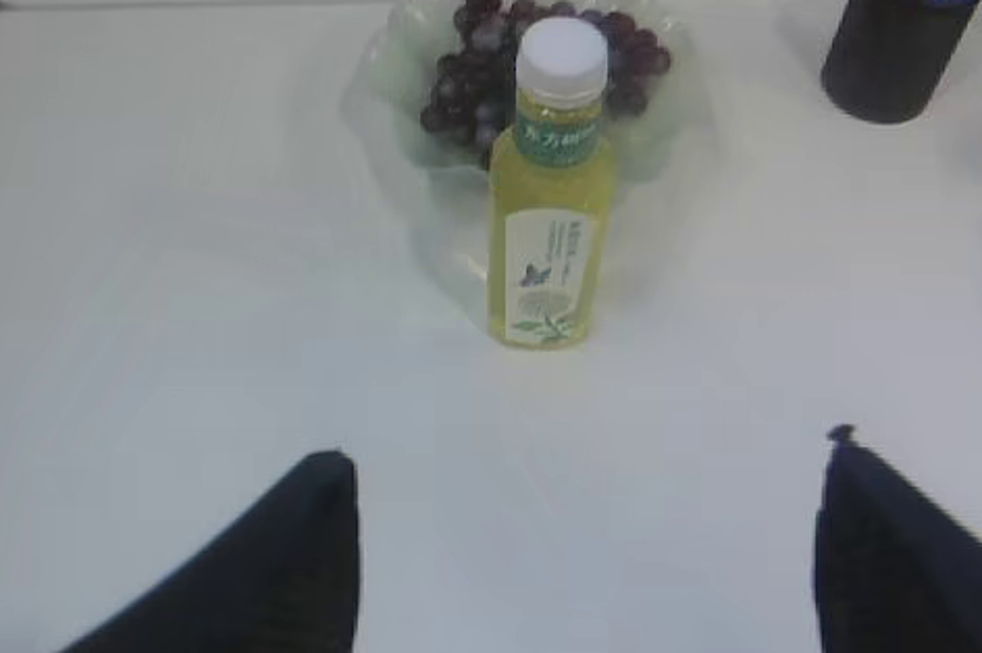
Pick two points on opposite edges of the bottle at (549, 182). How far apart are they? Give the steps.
Real span ~ 6.0 cm
Endpoints: (491, 181), (613, 185)
Apparent span = sqrt((613 - 491)**2 + (185 - 181)**2) = 122 px
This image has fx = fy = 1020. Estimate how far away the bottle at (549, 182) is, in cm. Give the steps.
Depth = focal length * real span / apparent span = 1020 * 6.0 / 122 = 50.2 cm
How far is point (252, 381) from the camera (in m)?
0.565
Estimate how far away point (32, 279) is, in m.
0.594
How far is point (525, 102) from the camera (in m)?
0.456
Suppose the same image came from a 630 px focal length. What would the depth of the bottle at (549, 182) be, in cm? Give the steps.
Depth = focal length * real span / apparent span = 630 * 6.0 / 122 = 31.0 cm
